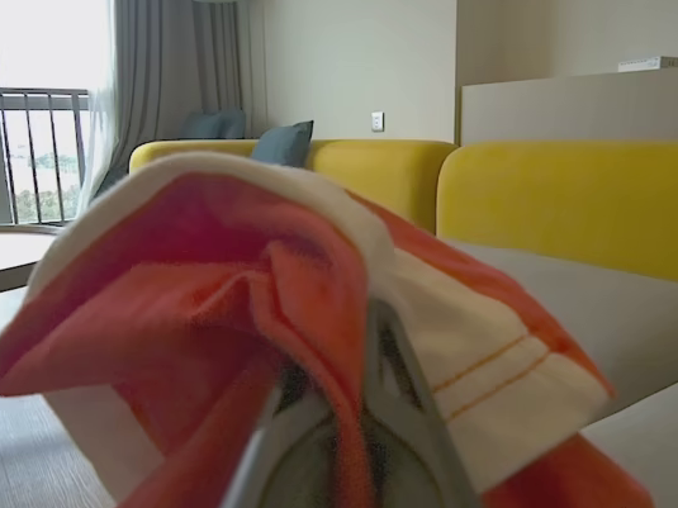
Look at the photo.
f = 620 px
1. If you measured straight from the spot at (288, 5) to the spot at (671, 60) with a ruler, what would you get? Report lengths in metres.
1.978 m
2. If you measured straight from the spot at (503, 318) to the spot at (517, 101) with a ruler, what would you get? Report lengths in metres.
2.128 m
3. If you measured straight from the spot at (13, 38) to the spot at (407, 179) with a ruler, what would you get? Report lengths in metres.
2.359 m
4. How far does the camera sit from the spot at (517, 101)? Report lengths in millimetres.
2084 mm
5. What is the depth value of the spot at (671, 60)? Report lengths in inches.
71.5 in
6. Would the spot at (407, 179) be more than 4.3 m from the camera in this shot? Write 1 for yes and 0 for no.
0
